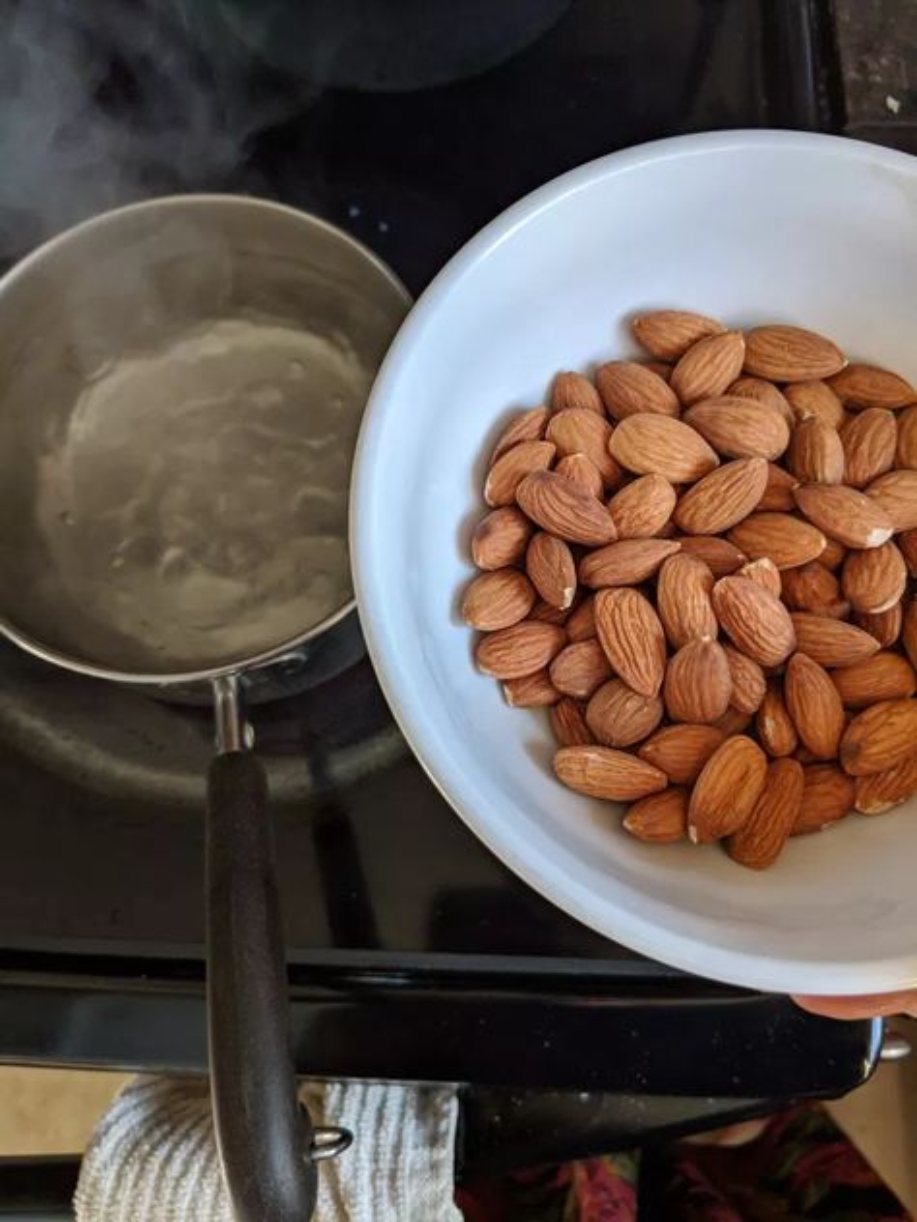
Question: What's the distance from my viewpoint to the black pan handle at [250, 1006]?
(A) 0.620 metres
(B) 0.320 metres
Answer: (A)

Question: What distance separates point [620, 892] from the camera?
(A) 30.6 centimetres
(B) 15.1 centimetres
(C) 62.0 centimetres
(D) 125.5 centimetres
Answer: (C)

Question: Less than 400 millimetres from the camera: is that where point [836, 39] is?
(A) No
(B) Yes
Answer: (A)

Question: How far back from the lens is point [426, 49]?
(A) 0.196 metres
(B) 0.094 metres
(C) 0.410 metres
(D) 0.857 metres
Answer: (D)

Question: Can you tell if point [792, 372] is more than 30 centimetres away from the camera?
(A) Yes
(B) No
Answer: (A)

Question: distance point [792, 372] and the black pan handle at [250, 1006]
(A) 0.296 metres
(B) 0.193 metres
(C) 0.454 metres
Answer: (A)

